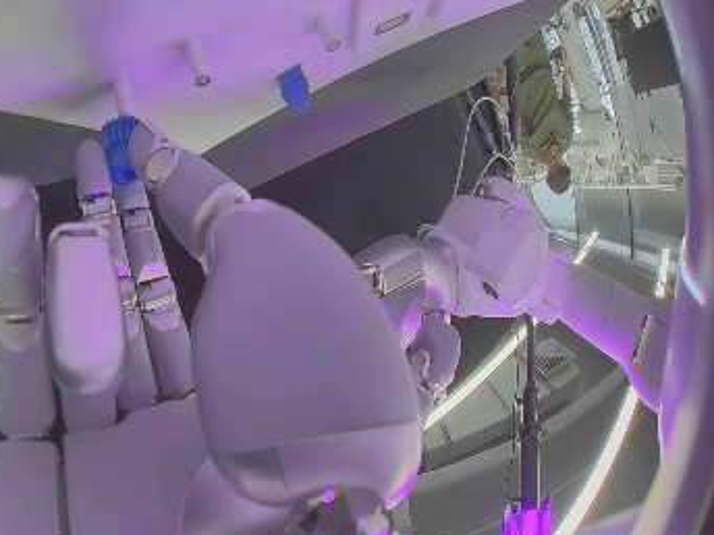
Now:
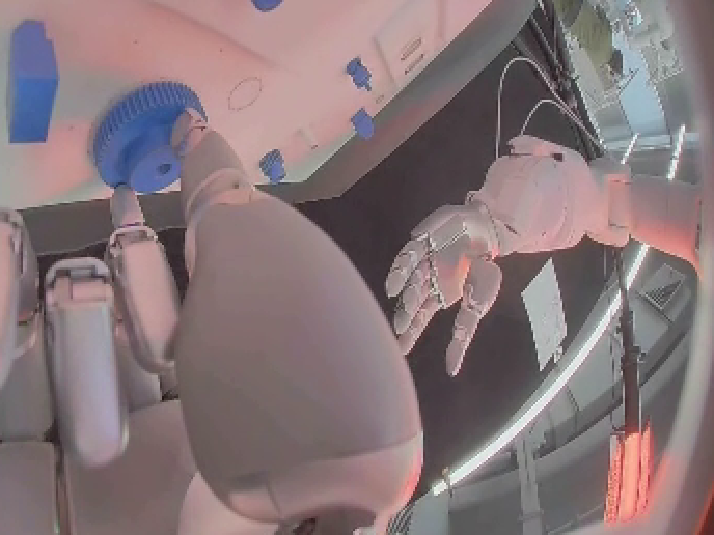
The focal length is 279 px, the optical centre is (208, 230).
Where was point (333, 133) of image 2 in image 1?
[245, 87]
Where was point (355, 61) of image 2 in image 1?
out of view
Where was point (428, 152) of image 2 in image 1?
[351, 171]
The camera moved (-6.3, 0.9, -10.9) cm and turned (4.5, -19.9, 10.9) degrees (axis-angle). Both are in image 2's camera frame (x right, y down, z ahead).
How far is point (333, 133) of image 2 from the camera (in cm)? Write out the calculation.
Match in image 1: (245, 87)
Lens distortion: too large to triangulate
Estimated depth ≈ 28.8 cm
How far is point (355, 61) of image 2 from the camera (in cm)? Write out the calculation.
Match in image 1: out of view, so can't triangulate
Estimated depth ≈ 17.7 cm
